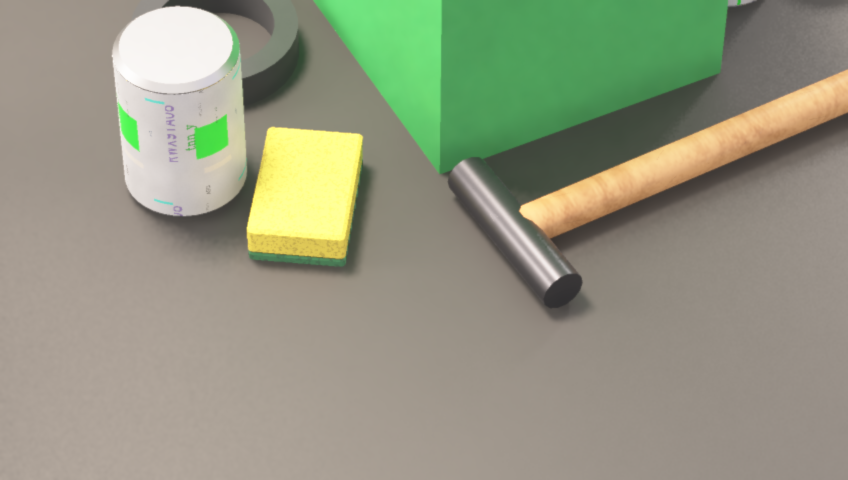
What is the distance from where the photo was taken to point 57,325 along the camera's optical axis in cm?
165.5

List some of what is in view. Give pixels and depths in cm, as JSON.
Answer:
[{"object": "sponge", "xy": [305, 197], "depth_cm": 169.1}, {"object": "can", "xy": [180, 111], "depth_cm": 164.7}]

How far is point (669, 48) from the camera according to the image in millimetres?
1765

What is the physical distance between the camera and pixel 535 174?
1742 mm

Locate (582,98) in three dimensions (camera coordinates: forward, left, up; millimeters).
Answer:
(1757, -98, 87)

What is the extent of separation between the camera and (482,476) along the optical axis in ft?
5.182

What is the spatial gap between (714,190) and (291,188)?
0.258m

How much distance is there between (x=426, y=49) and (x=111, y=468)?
31.5cm

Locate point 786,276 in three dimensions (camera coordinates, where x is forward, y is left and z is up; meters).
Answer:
(1.684, -0.214, -0.022)

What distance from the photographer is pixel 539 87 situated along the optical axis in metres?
1.731

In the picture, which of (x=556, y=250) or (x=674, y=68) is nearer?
(x=556, y=250)

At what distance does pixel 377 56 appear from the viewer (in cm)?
177.2

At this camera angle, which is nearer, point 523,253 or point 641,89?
point 523,253

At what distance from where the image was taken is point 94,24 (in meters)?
1.833

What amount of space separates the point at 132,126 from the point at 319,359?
0.583 ft

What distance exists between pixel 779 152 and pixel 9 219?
18.56 inches

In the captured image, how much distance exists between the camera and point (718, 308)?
1.666 m
